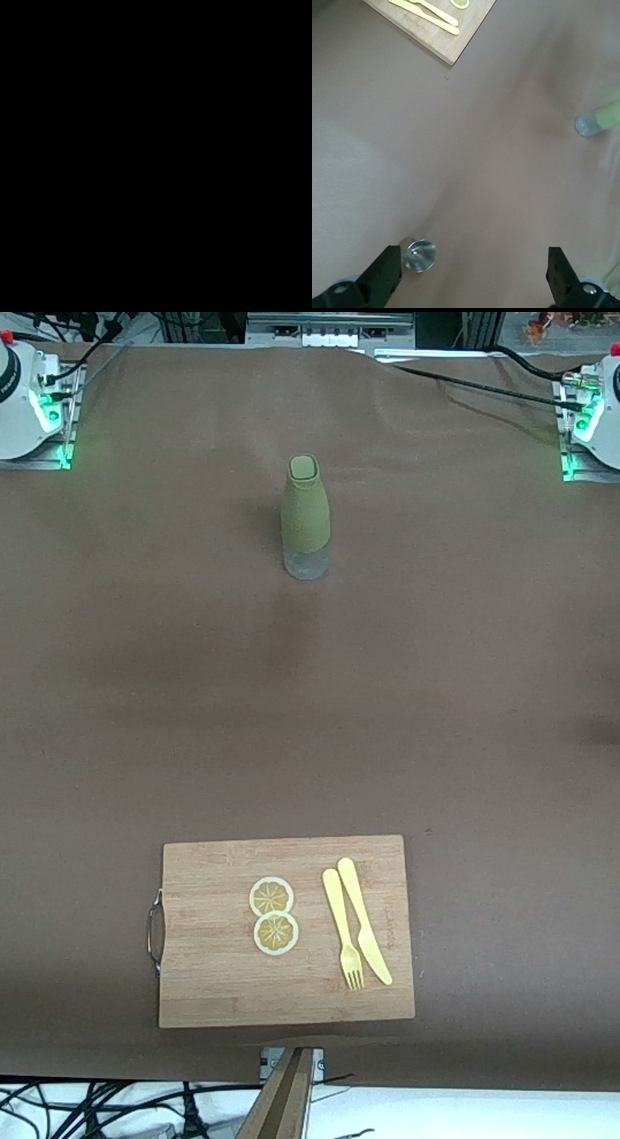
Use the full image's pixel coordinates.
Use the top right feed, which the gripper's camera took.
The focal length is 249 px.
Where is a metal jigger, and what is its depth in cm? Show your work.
Pixel: (418, 254)
Edge pixels: (407, 249), (434, 263)
Apparent size = √((434 − 407)² + (263 − 249)²) = 30 px
Real size ≈ 4.8 cm
Distance from the camera = focal length × real size ÷ apparent size = 249 × 4.8 ÷ 30 = 39.8 cm
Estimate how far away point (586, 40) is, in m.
0.94
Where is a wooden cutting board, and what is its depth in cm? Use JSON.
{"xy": [470, 32], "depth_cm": 66.1}
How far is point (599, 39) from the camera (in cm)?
98.4
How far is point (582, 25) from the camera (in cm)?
94.9
